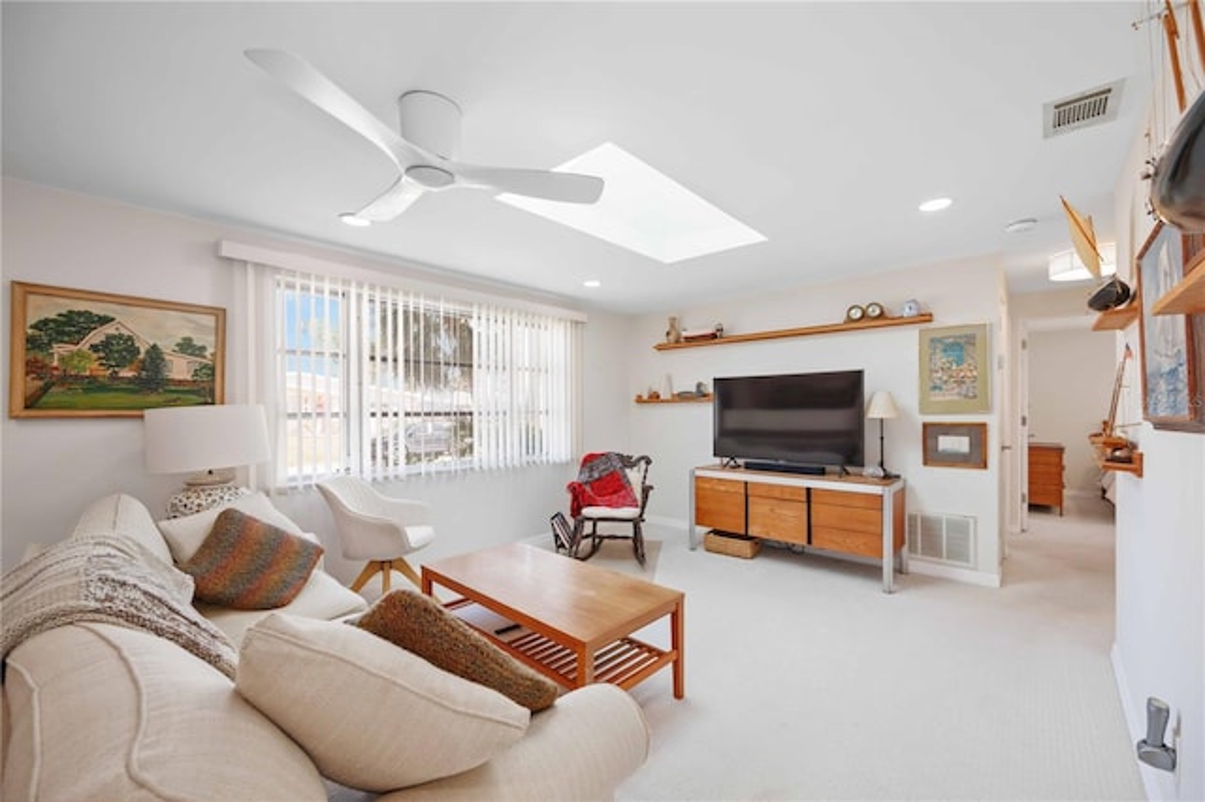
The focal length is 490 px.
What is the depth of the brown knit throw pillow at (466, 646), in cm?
96.0
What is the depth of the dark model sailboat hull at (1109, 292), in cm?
181.5
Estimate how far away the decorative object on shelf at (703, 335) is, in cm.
492.6
